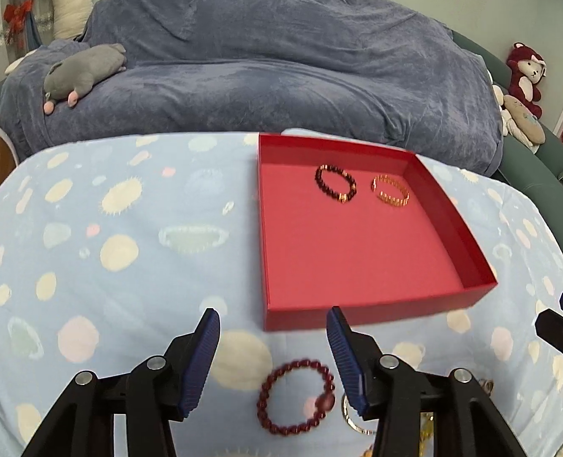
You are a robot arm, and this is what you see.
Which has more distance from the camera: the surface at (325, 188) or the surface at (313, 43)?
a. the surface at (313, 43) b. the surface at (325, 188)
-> a
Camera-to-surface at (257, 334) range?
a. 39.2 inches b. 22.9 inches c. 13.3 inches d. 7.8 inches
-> d
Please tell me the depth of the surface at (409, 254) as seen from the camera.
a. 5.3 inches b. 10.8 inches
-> b
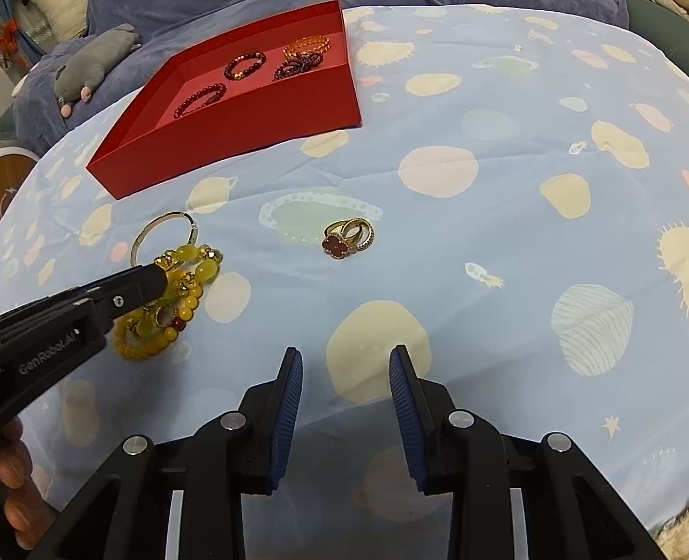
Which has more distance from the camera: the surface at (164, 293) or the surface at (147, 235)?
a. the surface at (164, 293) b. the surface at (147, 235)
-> b
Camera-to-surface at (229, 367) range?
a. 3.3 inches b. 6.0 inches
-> b
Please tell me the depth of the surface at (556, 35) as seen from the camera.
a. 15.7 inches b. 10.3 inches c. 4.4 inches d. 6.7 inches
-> b
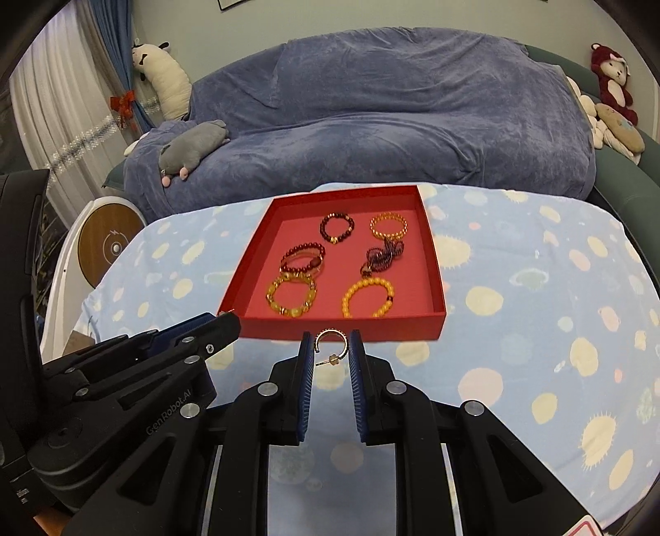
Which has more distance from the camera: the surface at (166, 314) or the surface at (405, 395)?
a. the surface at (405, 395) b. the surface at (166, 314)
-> b
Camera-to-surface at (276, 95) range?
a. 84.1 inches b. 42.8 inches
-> b
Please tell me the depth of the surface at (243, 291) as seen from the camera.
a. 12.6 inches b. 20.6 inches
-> a
